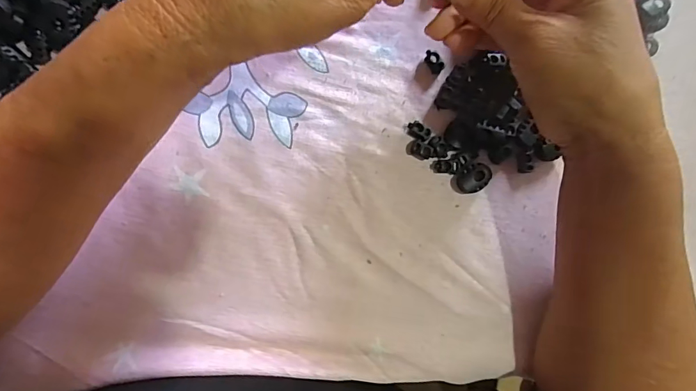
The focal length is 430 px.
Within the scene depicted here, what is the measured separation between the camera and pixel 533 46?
0.208 m

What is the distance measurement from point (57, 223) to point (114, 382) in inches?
4.46

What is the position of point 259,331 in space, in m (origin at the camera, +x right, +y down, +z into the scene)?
(-0.057, 0.087, 0.275)

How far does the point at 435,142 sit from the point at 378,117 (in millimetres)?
41

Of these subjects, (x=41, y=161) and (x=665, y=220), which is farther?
(x=665, y=220)

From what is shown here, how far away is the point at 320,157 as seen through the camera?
0.921 feet

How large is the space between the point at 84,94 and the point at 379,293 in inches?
7.73

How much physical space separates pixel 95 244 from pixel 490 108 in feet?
0.879

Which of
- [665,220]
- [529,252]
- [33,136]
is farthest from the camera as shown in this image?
[529,252]

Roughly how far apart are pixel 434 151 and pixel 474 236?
64 mm

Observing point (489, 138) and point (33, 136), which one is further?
point (489, 138)

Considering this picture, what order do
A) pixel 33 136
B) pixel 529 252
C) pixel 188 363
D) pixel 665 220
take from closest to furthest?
1. pixel 33 136
2. pixel 665 220
3. pixel 188 363
4. pixel 529 252

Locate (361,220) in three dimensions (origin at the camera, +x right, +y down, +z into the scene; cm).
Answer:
(0.9, 1.6, 28.2)

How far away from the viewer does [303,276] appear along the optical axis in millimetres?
279

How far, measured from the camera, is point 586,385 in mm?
250

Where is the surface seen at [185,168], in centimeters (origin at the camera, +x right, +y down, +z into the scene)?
(-10.3, -1.7, 27.2)

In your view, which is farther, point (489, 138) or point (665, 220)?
point (489, 138)

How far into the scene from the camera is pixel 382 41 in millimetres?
287

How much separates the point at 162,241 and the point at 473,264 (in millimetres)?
203

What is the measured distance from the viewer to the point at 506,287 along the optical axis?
29.0 centimetres

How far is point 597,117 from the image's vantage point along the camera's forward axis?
207mm

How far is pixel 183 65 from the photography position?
17.3cm

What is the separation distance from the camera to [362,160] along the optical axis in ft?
0.929
